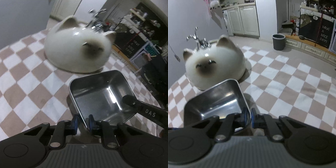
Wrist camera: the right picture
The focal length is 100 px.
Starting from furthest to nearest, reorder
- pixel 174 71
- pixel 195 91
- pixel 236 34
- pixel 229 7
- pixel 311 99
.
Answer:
1. pixel 236 34
2. pixel 229 7
3. pixel 174 71
4. pixel 195 91
5. pixel 311 99

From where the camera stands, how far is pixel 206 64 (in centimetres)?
21.2

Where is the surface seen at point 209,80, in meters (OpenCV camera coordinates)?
(-0.110, -0.009, 0.229)

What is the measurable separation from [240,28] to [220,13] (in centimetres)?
148.4

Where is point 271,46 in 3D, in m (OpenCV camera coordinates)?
(0.389, -0.721, 1.738)

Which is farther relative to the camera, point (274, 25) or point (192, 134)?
point (274, 25)

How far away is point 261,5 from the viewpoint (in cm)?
132.1

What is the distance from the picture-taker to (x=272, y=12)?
131.8cm

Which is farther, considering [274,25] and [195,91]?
[274,25]

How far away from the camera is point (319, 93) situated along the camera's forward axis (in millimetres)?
215

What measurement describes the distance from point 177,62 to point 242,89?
744 millimetres

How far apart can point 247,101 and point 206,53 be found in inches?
6.20

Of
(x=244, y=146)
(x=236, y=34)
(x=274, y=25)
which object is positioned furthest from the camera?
(x=236, y=34)

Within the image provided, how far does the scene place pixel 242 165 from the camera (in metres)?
0.032

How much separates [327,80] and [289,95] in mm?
150

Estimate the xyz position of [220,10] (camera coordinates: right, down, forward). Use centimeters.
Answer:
(-30.0, -73.3, 70.2)

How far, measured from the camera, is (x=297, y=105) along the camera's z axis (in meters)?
0.208

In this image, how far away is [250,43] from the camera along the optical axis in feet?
6.372

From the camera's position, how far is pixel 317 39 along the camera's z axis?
1.212 metres

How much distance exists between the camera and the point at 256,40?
2.012m

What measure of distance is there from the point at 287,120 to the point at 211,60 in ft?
0.679

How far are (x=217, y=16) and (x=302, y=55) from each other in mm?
1463

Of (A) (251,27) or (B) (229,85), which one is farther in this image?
(A) (251,27)
